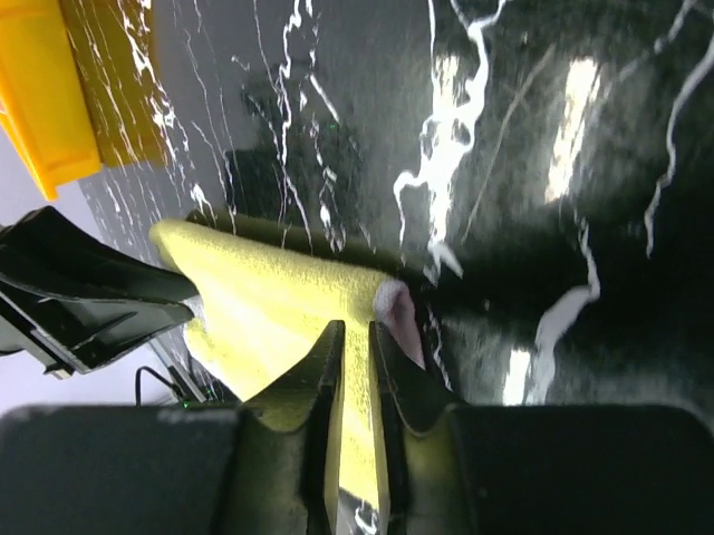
the point at <640, 328> depth (cm): 9.1
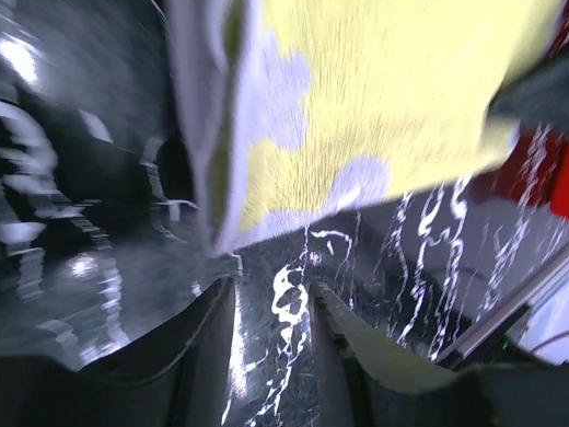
the point at <533, 199> depth (cm): 43.9
